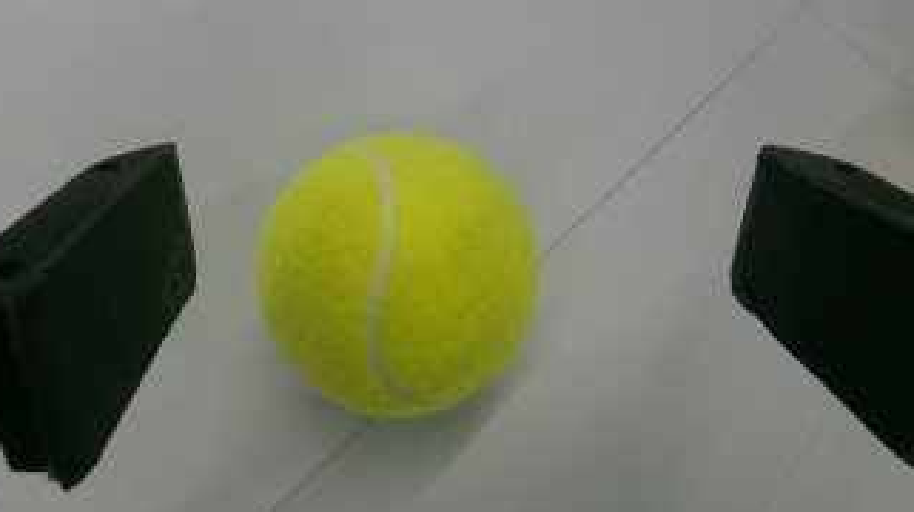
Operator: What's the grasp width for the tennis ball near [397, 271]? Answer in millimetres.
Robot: 61 mm
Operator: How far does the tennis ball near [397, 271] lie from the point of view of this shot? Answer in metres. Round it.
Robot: 0.12 m
